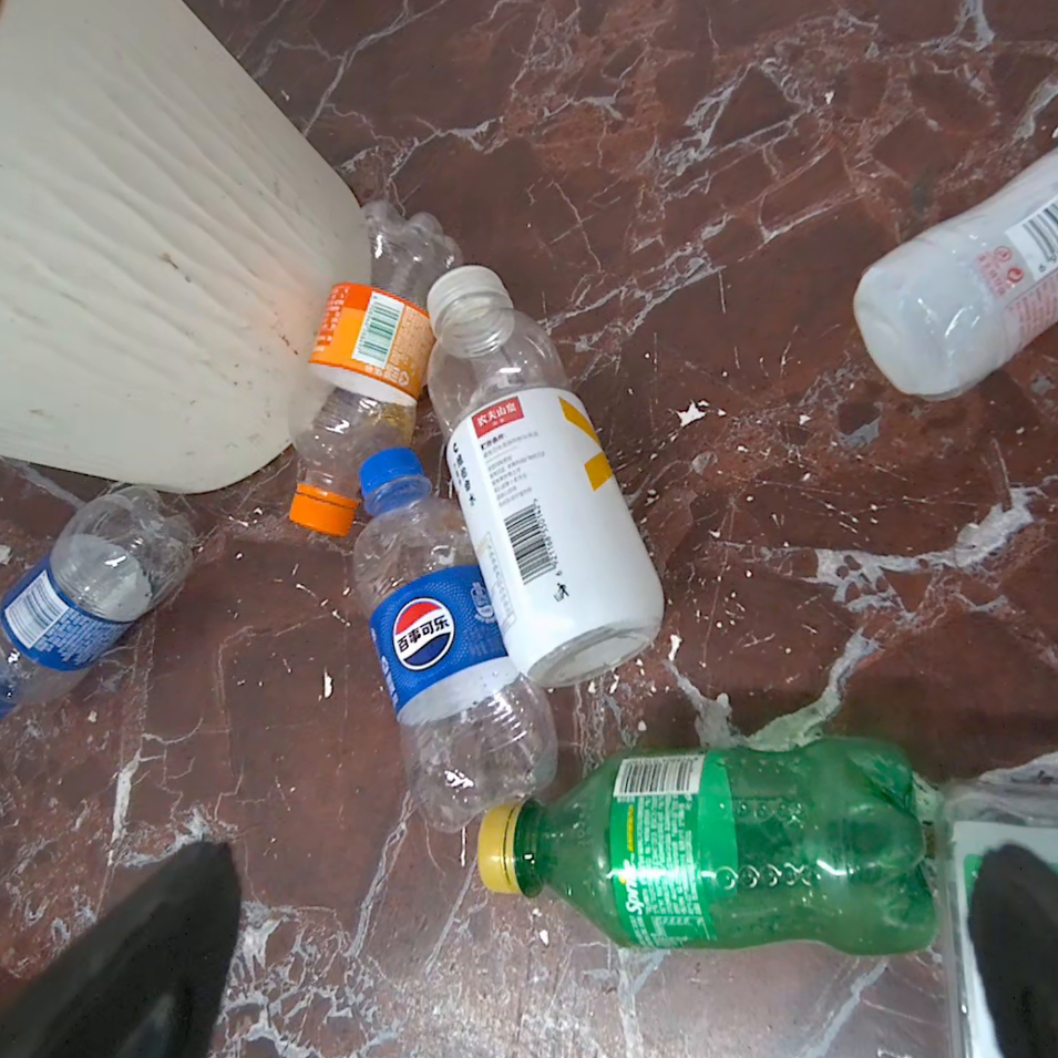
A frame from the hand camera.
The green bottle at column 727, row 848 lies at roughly 24.4 centimeters from the camera.
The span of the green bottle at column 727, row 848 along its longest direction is 15.9 centimeters.
